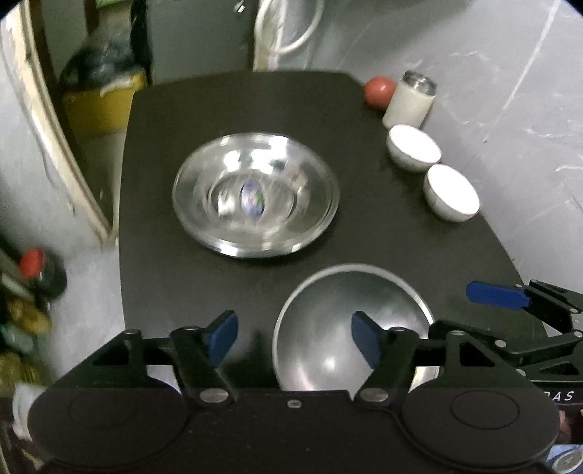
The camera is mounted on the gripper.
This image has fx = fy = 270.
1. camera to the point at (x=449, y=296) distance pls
Around 10.6 in
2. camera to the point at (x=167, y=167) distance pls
Around 11.9 in
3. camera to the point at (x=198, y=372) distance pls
Around 2.7 in
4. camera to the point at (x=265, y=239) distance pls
Around 9.5 in
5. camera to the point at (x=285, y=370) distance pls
Around 6.5 in
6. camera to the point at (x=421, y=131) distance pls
Around 17.0 in
